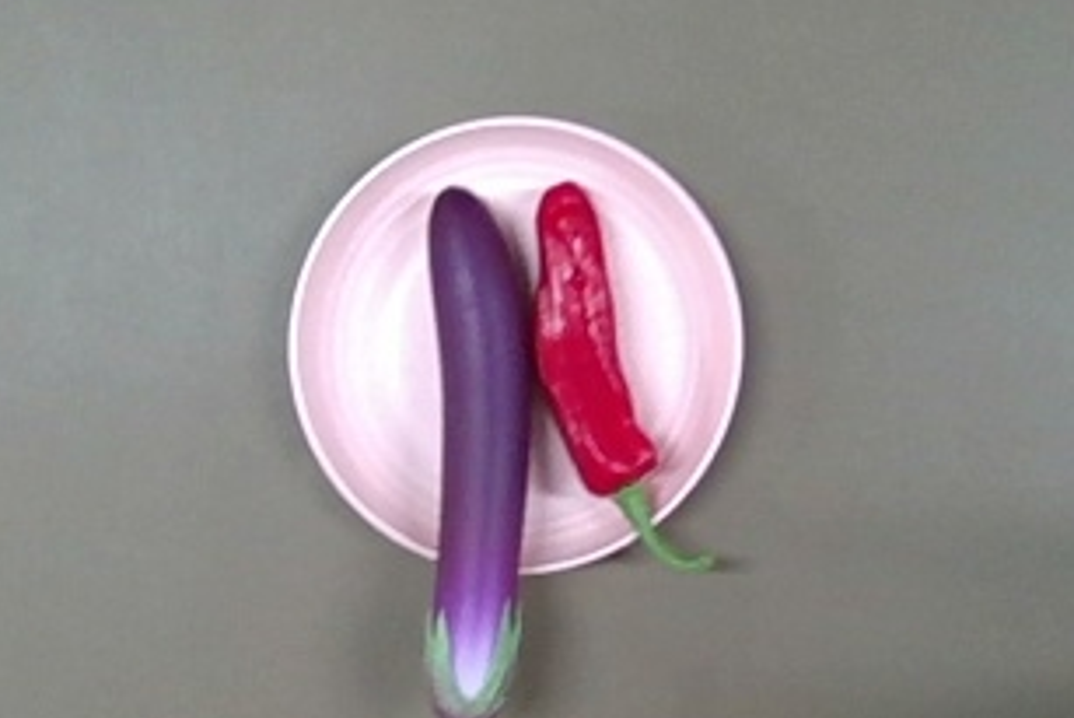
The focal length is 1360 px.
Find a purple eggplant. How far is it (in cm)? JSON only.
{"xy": [481, 292], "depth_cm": 57.0}
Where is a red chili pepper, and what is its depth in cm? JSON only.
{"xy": [582, 369], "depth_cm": 58.1}
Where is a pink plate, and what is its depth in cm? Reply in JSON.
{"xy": [362, 334], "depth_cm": 61.6}
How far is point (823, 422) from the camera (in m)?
0.617
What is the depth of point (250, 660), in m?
0.647
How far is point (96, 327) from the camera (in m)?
0.633
